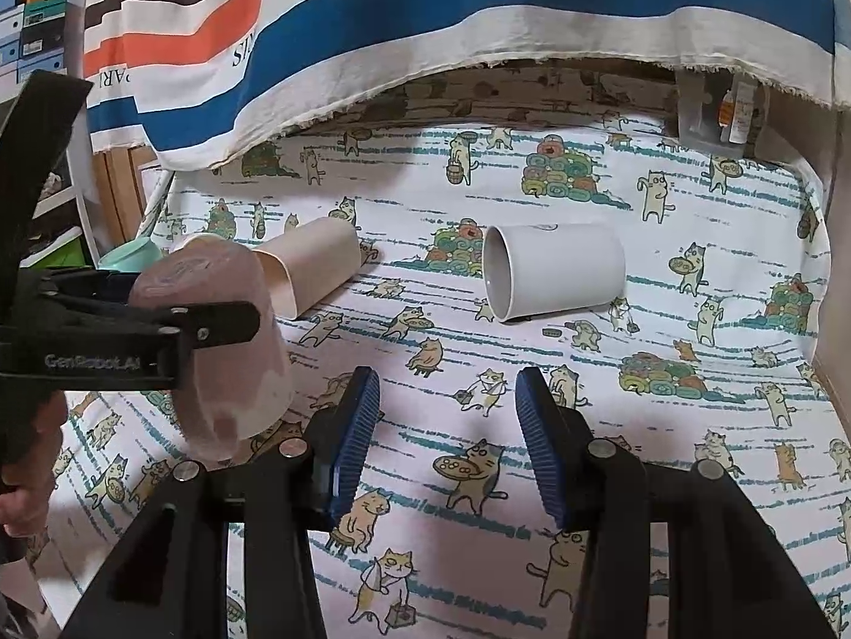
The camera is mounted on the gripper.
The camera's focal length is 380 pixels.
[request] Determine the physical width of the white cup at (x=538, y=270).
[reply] 7.1 cm
